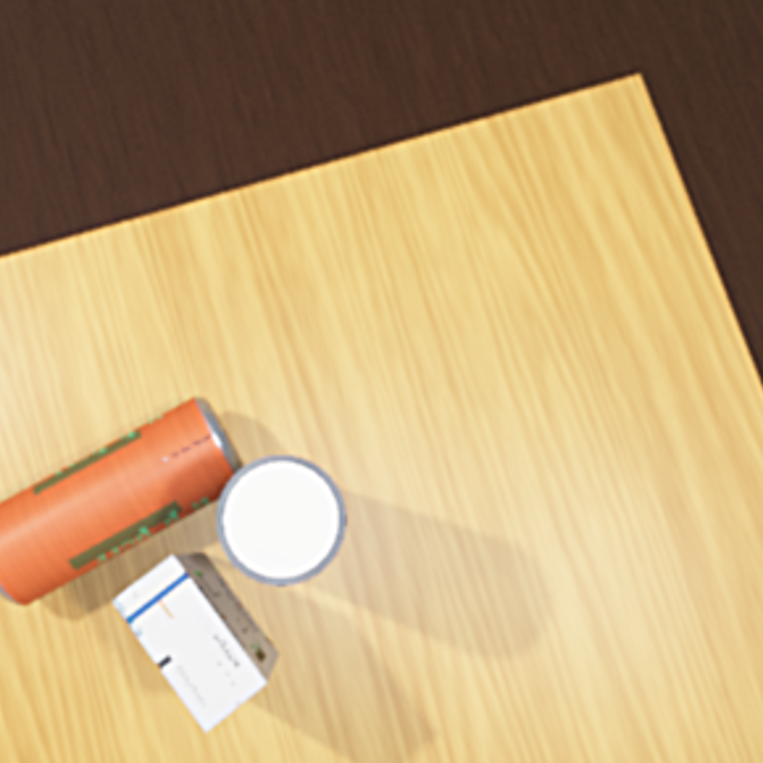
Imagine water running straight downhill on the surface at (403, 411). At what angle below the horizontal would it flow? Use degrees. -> 0 degrees
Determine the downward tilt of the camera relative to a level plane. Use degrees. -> 80 degrees
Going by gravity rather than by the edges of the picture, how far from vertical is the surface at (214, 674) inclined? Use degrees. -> 90 degrees
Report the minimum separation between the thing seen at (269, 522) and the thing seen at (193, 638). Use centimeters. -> 2.0 cm
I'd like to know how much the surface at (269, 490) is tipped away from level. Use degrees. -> 0 degrees
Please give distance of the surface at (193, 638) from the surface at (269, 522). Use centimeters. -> 6.4 cm
